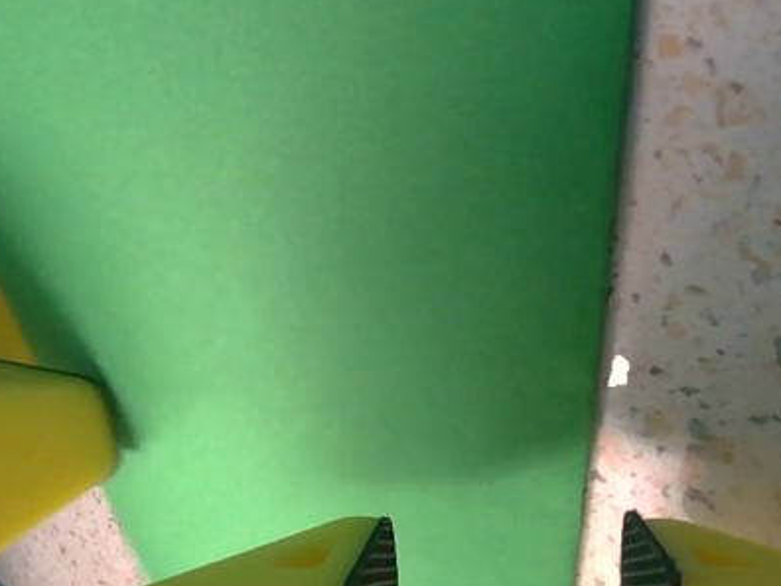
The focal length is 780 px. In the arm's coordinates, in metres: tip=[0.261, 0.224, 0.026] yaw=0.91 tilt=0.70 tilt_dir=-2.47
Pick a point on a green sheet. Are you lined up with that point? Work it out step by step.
Green sheet: at (265, 62)
Spot straight below the gripper: (598, 483)
Error right in the image ~ -0.051 m
Error up in the image ~ 0.057 m
Image right, in the arm's axes = (cos(yaw), sin(yaw)) = (cos(0.91), sin(0.91)) = (0.614, 0.790)
Image up, in the arm's axes = (-sin(yaw), cos(yaw)) = (-0.790, 0.614)
Move = error right * image right + error up * image up = -0.051 * (0.614, 0.790) + 0.057 * (-0.790, 0.614) = (-0.076, -0.005) m
New position = tip + move = (0.261, 0.224) + (-0.076, -0.005) = (0.185, 0.219) m
Length of the move = sqrt((-0.076)**2 + (-0.005)**2) = 0.076 m
Lined up (within 0.02 m)? 0.076 >= 0.02, so no
